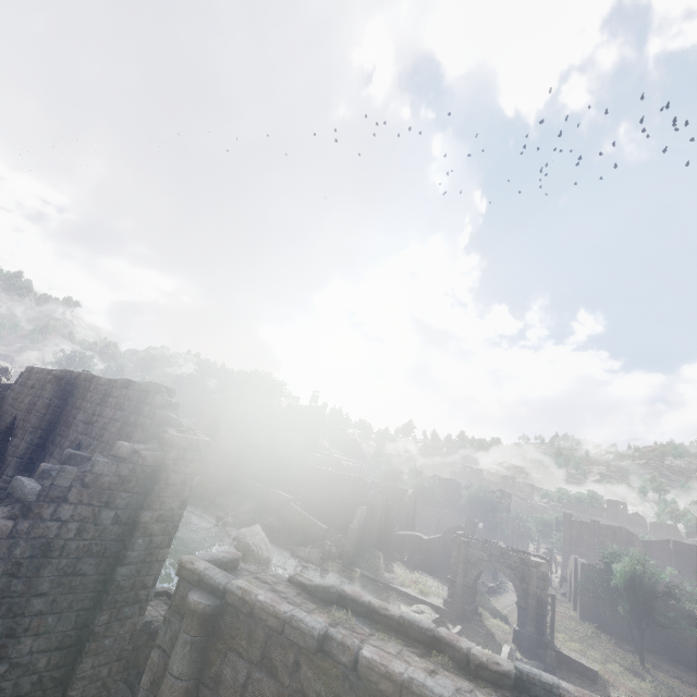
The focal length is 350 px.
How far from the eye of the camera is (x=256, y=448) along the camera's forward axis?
2218 inches

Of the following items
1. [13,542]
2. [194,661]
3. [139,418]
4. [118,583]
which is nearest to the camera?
[194,661]

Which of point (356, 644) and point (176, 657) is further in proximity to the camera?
point (176, 657)

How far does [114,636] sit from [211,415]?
40097mm

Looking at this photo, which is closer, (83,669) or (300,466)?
(83,669)

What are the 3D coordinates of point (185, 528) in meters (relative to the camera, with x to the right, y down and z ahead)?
(-17.27, 19.12, 36.97)

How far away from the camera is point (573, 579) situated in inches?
1704

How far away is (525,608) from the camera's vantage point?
2786 cm

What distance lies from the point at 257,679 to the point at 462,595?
31.4 metres

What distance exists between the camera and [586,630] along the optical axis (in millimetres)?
33938

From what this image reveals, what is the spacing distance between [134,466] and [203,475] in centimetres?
3932

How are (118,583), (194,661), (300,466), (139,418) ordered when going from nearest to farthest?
(194,661) → (118,583) → (139,418) → (300,466)

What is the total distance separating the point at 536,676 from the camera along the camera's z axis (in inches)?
235

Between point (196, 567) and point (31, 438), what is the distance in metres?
14.0

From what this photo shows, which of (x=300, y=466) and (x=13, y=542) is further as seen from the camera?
(x=300, y=466)

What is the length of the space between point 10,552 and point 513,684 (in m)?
10.8

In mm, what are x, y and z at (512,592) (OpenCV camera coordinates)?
(20179, 30101, 42906)

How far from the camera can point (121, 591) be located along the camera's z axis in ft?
31.3

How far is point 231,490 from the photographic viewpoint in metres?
47.8

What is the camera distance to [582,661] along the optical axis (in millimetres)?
25969

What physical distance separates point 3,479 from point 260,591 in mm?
15652

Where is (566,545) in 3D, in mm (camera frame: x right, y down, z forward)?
(43585, 39238, 69562)

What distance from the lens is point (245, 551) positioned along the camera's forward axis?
30.0 metres
